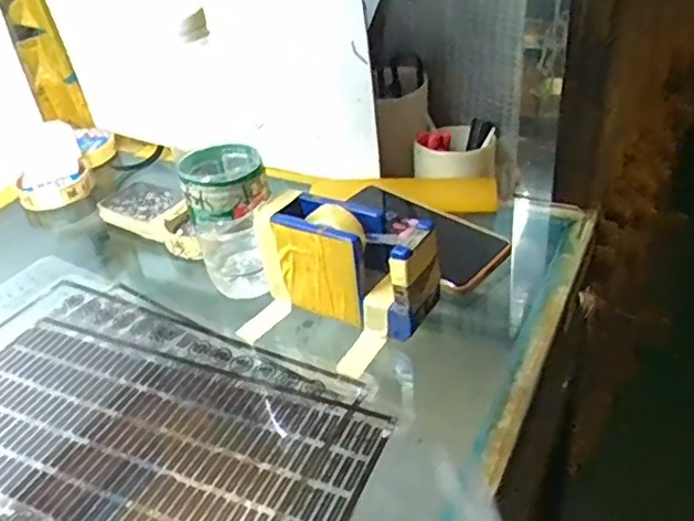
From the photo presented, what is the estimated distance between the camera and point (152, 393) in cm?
46.1

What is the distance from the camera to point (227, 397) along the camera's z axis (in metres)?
0.449

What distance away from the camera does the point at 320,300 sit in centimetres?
49.9

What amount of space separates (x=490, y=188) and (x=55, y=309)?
0.410 metres

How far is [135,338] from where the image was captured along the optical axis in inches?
20.24

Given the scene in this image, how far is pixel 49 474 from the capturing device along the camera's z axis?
413 mm

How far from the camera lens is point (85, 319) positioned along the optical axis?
54.1 cm

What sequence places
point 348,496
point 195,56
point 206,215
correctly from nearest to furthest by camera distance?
1. point 348,496
2. point 206,215
3. point 195,56

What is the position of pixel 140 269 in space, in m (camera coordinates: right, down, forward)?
(-0.314, 0.014, 0.987)

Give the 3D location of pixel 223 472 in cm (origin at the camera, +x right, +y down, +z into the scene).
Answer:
(-7.6, 13.0, 39.7)

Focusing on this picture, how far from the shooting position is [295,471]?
1.286 feet

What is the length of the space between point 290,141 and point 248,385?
1.104 feet

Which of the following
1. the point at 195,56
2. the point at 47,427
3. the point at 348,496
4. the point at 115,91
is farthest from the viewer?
the point at 115,91

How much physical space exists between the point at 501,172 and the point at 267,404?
0.413m

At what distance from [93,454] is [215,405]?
0.083m

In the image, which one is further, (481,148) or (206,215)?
(481,148)

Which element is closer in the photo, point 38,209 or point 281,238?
point 281,238

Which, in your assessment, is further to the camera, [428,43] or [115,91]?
[115,91]

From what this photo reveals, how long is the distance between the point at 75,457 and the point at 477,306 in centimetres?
46.7

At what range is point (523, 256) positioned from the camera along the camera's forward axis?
26.47 inches

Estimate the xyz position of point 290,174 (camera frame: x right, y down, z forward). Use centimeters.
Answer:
(-6.2, -9.5, 72.0)

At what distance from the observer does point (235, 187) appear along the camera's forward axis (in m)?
0.481

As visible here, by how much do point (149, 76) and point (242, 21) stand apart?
177 mm
